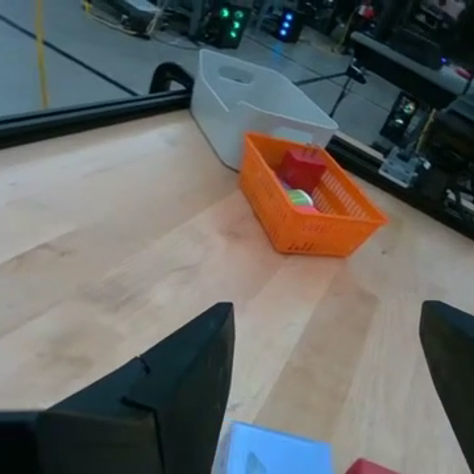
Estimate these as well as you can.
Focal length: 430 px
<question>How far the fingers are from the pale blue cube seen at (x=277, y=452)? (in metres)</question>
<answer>0.135</answer>
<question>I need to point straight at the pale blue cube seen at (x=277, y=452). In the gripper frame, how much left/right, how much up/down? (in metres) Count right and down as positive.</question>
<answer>-0.015, 0.116</answer>
